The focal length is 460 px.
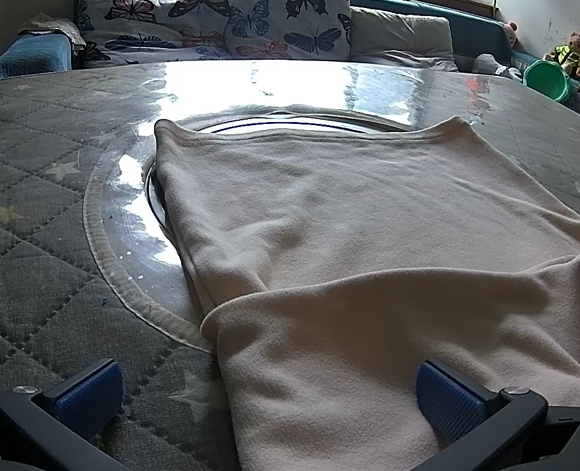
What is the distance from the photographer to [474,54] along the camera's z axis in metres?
2.205

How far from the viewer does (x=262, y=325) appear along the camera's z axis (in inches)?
6.14

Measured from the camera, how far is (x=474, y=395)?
104mm

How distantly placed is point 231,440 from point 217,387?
2.3 centimetres

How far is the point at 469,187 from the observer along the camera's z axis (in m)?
0.338

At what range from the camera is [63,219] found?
0.763 feet

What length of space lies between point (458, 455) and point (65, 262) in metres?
0.194

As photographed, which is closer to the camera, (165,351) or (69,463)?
(69,463)

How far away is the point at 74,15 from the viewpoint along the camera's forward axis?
5.192 feet

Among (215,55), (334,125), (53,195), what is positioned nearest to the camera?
(53,195)

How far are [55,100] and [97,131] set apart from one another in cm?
11.1

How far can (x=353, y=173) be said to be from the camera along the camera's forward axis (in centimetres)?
32.8

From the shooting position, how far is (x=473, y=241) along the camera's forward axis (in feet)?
0.898

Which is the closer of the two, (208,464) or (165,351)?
(208,464)

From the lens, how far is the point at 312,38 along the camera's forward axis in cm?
178.6

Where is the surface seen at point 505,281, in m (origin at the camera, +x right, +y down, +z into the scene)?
(0.103, 0.021, 0.201)

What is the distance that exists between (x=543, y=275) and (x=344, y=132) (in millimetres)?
217

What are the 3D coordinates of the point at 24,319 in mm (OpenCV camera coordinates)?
(-112, 35, 168)

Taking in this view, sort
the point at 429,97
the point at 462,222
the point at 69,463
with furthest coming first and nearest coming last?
the point at 429,97 > the point at 462,222 > the point at 69,463

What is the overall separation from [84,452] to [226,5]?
183.9cm

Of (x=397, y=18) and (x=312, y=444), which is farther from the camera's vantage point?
(x=397, y=18)

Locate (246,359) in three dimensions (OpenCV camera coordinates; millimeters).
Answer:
(-14, 40, 145)

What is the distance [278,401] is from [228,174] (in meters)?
0.195
